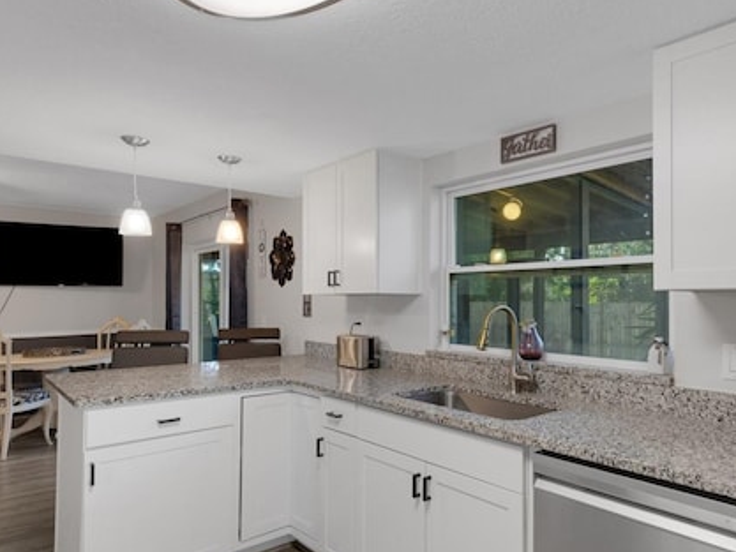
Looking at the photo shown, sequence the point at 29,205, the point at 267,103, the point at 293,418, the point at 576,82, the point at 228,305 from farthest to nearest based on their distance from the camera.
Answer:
the point at 29,205
the point at 228,305
the point at 293,418
the point at 267,103
the point at 576,82

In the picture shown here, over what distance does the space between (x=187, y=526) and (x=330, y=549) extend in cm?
64

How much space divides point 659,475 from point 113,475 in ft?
6.75

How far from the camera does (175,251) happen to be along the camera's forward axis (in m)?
6.39

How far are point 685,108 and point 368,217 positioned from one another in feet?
5.76

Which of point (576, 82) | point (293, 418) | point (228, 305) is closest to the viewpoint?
point (576, 82)

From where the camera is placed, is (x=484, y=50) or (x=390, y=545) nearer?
(x=484, y=50)

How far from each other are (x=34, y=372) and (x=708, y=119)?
656cm

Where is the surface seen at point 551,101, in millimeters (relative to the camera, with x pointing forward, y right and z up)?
(2158, 768, 725)

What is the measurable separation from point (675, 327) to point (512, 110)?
1132 millimetres

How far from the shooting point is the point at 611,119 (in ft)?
7.04

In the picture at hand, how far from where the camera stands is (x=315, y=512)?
2561mm

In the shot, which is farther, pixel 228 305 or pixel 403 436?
pixel 228 305

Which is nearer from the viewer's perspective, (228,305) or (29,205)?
(228,305)

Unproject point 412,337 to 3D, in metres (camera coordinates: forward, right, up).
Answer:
(3.16, 0.28, -0.37)

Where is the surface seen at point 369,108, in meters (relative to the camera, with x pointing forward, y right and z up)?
(2.35, 0.02, 0.72)

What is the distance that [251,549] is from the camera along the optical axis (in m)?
2.66

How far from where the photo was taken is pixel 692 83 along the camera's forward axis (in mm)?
1533

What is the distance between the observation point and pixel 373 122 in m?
2.53

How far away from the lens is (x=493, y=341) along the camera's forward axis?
2.80 metres

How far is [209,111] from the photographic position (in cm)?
247

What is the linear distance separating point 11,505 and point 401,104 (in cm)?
340

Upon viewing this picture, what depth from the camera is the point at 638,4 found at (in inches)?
56.4
